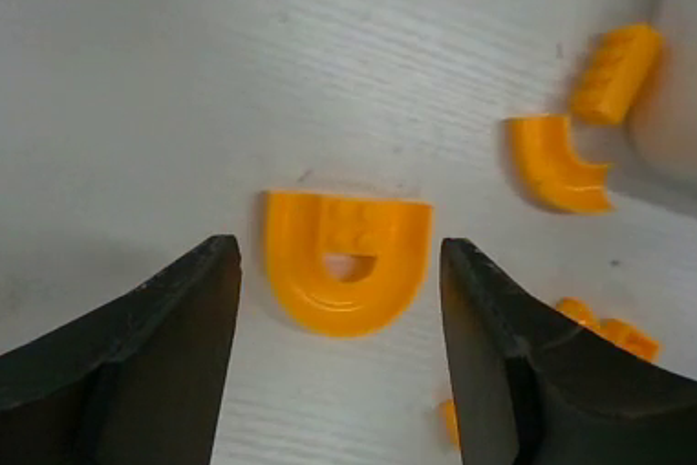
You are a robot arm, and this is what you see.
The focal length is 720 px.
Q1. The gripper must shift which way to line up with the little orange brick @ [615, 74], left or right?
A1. right

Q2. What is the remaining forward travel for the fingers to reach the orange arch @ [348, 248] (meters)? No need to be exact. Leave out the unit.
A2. 0.03

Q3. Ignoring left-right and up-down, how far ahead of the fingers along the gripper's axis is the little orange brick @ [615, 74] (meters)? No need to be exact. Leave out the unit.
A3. 0.08

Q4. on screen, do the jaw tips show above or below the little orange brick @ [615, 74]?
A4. below

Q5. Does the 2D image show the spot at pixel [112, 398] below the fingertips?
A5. yes

